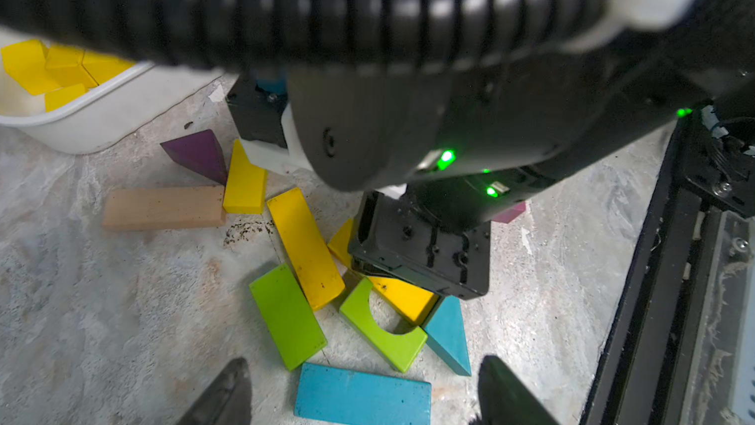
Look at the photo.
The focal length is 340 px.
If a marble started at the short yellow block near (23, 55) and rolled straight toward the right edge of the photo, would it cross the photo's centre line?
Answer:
yes
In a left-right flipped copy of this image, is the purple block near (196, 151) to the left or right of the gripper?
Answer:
right
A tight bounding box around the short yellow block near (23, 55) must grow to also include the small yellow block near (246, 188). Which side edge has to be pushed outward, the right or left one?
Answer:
right
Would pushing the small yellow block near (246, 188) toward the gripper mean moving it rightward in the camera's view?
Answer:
yes
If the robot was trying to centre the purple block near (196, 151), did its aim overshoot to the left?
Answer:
no
